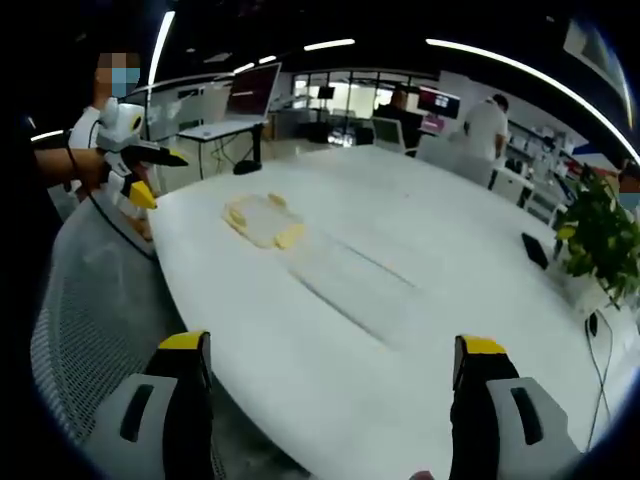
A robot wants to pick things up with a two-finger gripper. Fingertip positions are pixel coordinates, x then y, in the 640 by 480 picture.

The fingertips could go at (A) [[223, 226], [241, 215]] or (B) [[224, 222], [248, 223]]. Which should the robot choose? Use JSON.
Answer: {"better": "A", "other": "slips"}

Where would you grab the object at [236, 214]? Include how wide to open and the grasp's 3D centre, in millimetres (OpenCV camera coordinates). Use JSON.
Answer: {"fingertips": [[229, 218], [248, 231]], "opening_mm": 67, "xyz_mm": [-167, -35, 370]}

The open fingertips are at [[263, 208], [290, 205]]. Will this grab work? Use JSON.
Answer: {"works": true}

